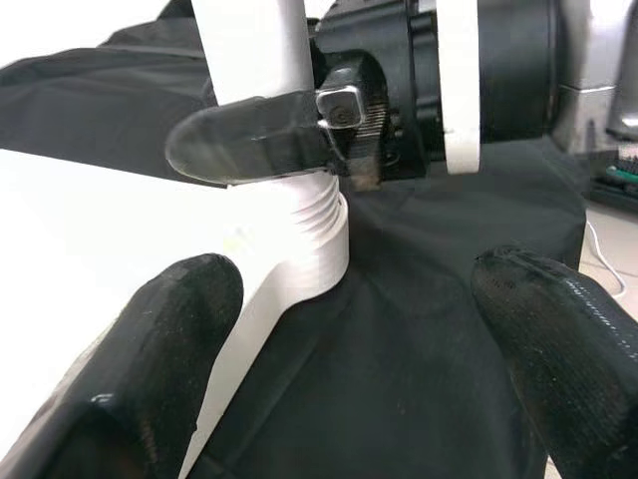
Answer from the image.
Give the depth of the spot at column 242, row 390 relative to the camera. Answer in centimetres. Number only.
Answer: 15.5
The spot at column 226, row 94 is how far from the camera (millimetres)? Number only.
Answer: 127
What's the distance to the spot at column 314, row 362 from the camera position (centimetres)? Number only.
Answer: 16.2
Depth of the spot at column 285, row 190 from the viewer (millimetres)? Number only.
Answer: 136
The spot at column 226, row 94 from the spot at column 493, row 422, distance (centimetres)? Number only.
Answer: 14.0
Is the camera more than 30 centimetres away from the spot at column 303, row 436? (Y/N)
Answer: N
